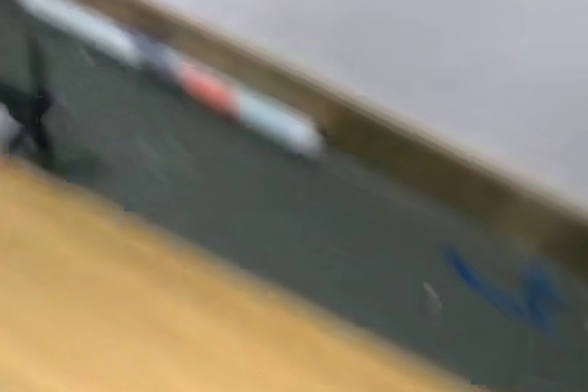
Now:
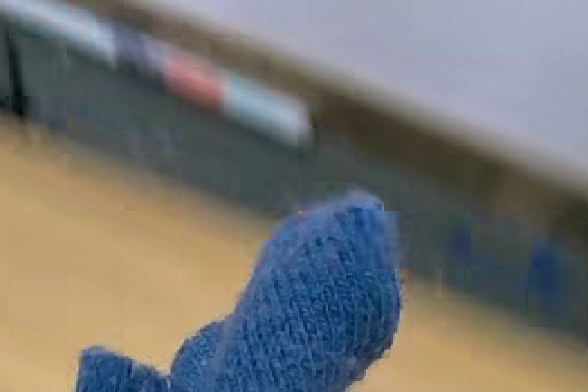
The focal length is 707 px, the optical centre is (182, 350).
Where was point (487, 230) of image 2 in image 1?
[484, 249]
